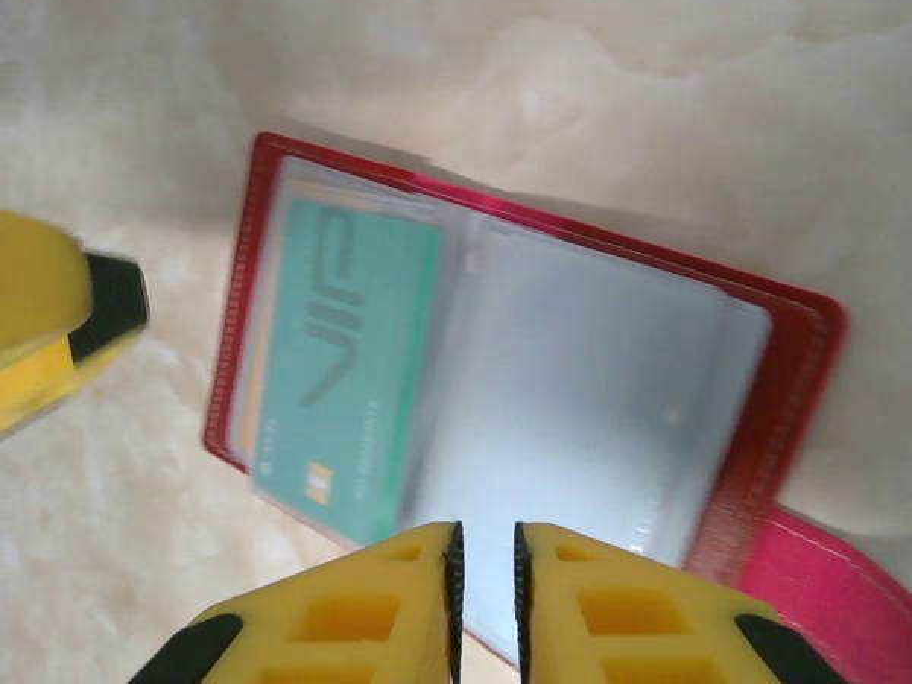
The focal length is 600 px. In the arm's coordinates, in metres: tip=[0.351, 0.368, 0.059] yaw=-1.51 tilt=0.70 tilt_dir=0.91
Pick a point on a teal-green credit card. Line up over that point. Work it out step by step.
Teal-green credit card: at (342, 365)
Going straight down, the gripper lands at: (583, 493)
Error right in the image ≈ -0.068 m
Error up in the image ≈ 0.024 m
Image right, in the arm's axes = (cos(yaw), sin(yaw)) = (cos(-1.51), sin(-1.51)) = (0.061, -0.998)
Image up, in the arm's axes = (-sin(yaw), cos(yaw)) = (0.998, 0.061)
Move = error right × image right + error up × image up = -0.068 × (0.061, -0.998) + 0.024 × (0.998, 0.061) = (0.020, 0.069) m
New position = tip + move = (0.351, 0.368) + (0.020, 0.069) = (0.371, 0.437) m
Length of the move = √(0.020² + 0.069²) = 0.072 m
Lined up already (within 0.02 m)? 0.072 ≥ 0.02, so no
